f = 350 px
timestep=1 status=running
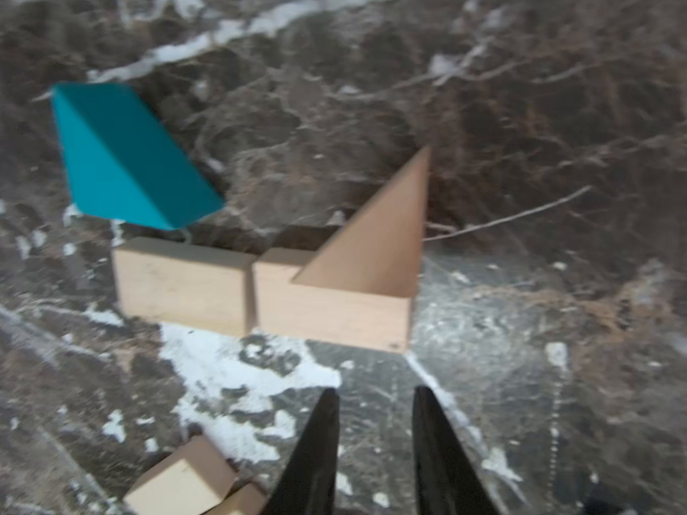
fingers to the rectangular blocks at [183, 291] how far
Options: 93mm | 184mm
93mm
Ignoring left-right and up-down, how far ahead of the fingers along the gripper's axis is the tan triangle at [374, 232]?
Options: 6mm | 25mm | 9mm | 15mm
25mm
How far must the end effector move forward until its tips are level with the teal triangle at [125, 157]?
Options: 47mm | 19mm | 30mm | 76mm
47mm
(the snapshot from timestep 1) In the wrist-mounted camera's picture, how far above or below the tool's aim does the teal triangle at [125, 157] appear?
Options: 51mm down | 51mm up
51mm up
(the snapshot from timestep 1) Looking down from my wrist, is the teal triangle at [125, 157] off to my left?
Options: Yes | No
Yes
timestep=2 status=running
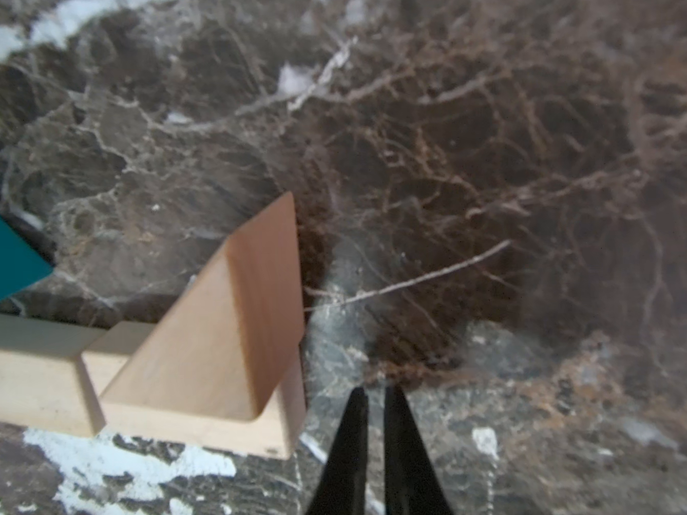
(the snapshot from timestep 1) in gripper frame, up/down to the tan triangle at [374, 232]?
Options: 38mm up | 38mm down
38mm up
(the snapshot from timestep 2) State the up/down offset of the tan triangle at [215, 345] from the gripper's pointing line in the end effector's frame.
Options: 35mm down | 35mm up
35mm up
